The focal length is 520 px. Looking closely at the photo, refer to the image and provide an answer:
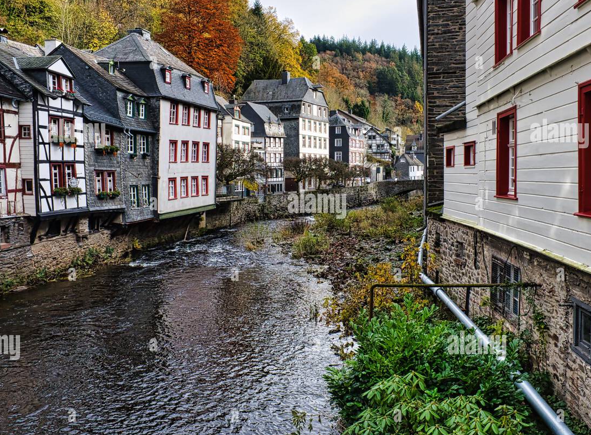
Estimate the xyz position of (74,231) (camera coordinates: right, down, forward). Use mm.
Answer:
(-9403, 588, 22620)

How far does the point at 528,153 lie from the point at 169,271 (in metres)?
17.0

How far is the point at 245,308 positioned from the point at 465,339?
1027 cm

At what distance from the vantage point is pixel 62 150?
21716mm

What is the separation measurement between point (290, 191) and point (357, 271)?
1383 inches

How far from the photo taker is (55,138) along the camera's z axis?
2127 centimetres

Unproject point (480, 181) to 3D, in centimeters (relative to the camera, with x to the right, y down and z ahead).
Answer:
(372, -73, 1034)

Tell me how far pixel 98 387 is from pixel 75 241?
13025mm

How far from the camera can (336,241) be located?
2902 cm

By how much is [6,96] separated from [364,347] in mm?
17291

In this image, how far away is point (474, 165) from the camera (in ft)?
36.1

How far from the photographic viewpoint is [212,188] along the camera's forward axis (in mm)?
33866

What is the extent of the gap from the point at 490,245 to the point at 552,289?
2.96 metres

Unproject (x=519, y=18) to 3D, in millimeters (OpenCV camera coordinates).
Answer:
(3415, -3032, 7896)

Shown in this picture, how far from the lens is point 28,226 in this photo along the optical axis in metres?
20.1

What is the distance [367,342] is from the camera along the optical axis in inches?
287

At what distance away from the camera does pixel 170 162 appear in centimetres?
2969

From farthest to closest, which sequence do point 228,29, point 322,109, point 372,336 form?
1. point 322,109
2. point 228,29
3. point 372,336

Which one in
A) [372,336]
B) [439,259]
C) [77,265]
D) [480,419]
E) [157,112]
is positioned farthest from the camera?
[157,112]

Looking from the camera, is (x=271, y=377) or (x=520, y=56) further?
(x=271, y=377)

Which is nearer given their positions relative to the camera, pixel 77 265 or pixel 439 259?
pixel 439 259

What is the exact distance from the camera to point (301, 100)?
59.9 m

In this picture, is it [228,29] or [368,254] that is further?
[228,29]
